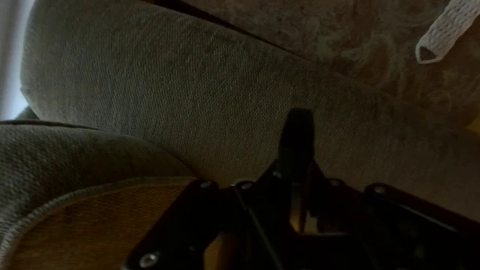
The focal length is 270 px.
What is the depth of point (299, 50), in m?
0.409
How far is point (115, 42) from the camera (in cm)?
28.8
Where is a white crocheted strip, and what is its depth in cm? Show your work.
Location: (454, 21)
Opposite edges: (435, 20), (457, 38)
Size in the image = sqrt((457 - 435)^2 + (38 - 20)^2) = 28 px
Actual size: about 4.2 cm
Distance from the camera = focal length * actual size / size in the image = 270 * 4.2 / 28 = 40.5 cm
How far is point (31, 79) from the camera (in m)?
0.299
